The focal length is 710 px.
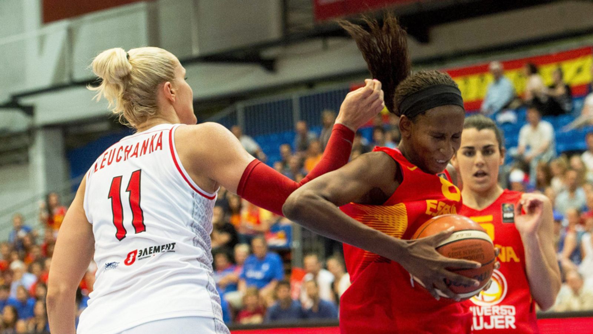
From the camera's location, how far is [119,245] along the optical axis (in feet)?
7.67

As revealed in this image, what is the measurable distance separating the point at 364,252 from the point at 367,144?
7574 millimetres

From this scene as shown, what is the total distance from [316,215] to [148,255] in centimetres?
55

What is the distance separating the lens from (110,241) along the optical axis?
2.36 meters

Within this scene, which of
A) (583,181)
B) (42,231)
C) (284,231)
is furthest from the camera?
(42,231)

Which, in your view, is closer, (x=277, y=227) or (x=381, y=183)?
(x=381, y=183)

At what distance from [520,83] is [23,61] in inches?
521

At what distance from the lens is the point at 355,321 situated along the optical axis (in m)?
2.51

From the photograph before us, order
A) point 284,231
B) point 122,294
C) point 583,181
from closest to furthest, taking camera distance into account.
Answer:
point 122,294 < point 583,181 < point 284,231

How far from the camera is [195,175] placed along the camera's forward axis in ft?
7.74

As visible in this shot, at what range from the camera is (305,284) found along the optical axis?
844 centimetres

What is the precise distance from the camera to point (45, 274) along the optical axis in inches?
487

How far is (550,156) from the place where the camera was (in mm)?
8828

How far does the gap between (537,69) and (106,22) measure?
10.3m

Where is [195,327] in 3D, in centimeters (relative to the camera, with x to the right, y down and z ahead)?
(-31, 50, 222)

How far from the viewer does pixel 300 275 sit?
9.57m

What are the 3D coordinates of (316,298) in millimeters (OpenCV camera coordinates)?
(228, 1486, 8047)

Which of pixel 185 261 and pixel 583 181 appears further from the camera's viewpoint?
pixel 583 181

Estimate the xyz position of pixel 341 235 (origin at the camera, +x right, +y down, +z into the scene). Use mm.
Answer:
(142, 215, 2250)

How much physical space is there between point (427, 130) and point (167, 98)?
0.93m

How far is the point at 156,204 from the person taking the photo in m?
2.32

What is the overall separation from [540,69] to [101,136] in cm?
1240
